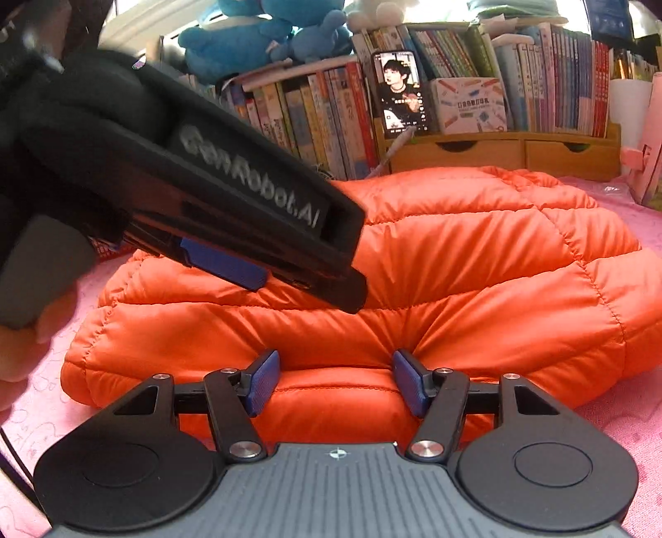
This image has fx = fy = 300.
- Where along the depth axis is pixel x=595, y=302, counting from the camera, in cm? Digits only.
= 12.3
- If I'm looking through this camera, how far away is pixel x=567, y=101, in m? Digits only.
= 0.378
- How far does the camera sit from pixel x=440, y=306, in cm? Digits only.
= 16.5
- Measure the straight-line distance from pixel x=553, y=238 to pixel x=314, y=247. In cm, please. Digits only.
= 16.4
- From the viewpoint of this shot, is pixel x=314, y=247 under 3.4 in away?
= Yes.
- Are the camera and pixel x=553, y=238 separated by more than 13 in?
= No.
